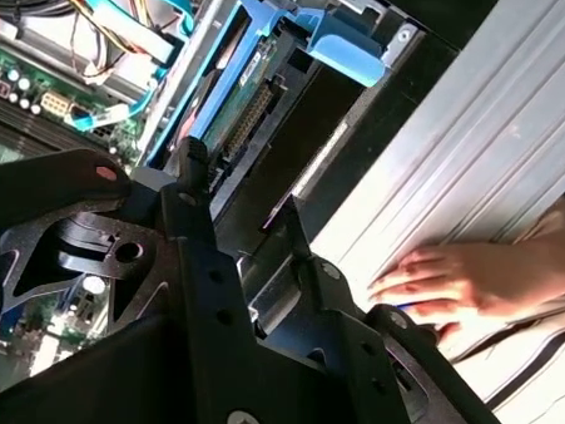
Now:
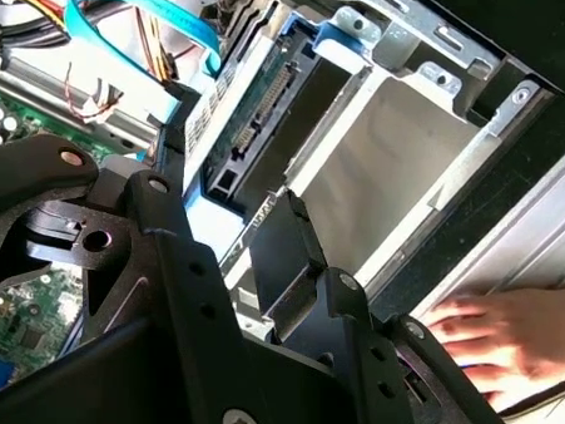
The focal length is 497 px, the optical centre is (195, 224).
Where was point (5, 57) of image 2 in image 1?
[20, 27]
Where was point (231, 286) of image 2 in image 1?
hidden
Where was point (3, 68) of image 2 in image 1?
[18, 37]
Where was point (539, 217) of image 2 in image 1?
[482, 173]
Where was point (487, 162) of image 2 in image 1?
[384, 87]
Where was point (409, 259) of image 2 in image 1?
[330, 165]
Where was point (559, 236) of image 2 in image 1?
[500, 190]
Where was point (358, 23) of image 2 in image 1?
out of view
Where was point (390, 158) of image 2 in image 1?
hidden
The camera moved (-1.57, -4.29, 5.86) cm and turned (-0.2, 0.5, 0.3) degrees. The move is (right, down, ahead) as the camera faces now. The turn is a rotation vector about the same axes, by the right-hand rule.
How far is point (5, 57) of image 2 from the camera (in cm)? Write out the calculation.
Same point in image 1: (20, 27)
Lens distortion: small
With the camera's turn undone = (20, 27) rotated by (0.2, -0.5, -0.3) degrees = (14, 25)
Disparity in y = 25 - 57 = -32 px
Pixels from centre = 25 - 224 = -199 px
Depth = (focal length * move down - pixels from centre * move ahead) / disparity = (497 * (-4.29) - (-199) * 5.86) / (-32) = (-2132.13 - (-1166.14)) / (-32) = -965.99 / (-32) = 30.2 cm
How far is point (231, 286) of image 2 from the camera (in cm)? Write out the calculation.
Same point in image 1: hidden, so can't triangulate
Estimated depth: about 21.3 cm
